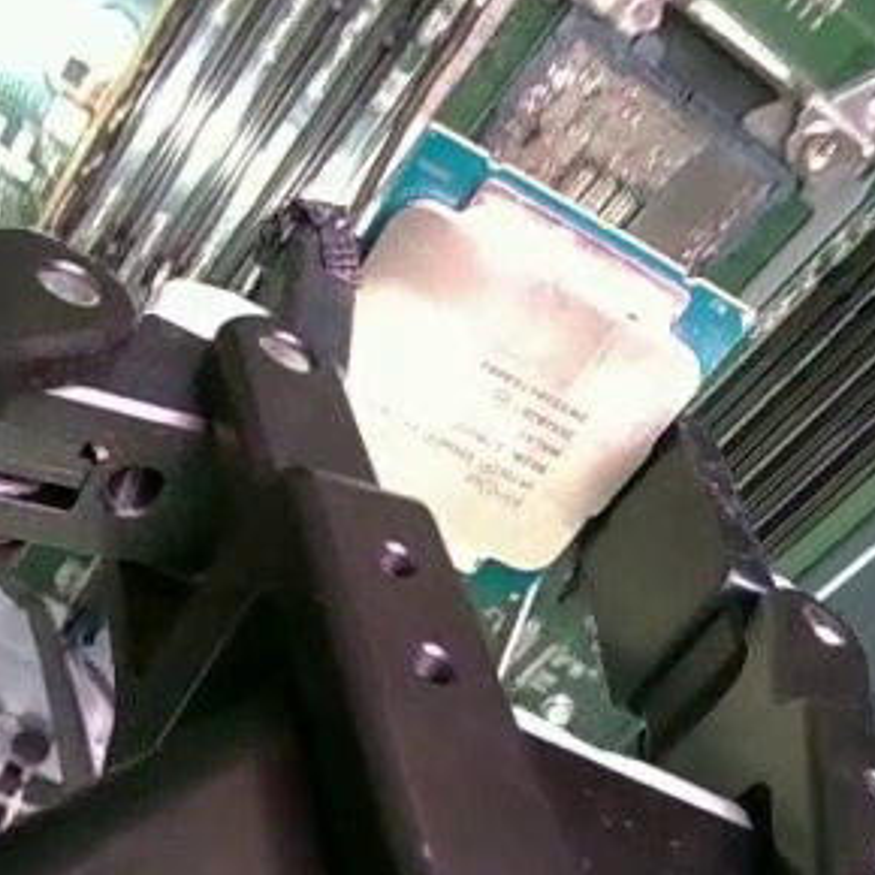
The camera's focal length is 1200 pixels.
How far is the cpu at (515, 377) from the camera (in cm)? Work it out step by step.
Real span ≈ 4.4 cm
Endpoints: (357, 272), (641, 462)
Apparent span = √((641 - 357)² + (462 - 272)²) = 342 px
Distance from the camera = focal length × real span / apparent span = 1200 × 4.4 / 342 = 15.4 cm
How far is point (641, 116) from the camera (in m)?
0.207
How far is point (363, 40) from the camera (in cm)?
20.3
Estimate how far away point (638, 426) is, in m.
0.152
